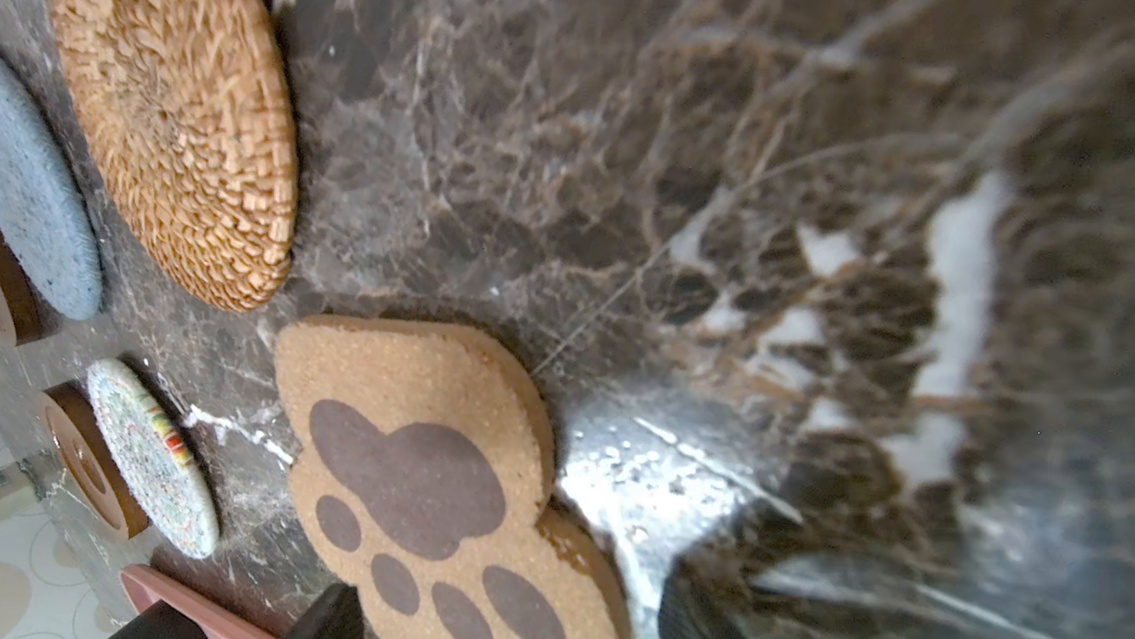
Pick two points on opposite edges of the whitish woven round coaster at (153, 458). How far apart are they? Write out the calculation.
Physical size: about 10.3 cm
Edges: (97, 361), (208, 555)
Size in the image = sqrt((208 - 97)^2 + (555 - 361)^2) = 224 px
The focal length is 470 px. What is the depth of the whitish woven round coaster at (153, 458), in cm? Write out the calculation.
Distance from the camera = focal length * physical size / size in the image = 470 * 10.3 / 224 = 21.6 cm
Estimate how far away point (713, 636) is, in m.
0.076
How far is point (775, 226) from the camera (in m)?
0.064
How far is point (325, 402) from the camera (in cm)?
14.2
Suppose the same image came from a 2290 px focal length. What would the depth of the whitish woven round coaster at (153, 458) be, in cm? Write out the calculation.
Distance from the camera = focal length * physical size / size in the image = 2290 * 10.3 / 224 = 105.3 cm
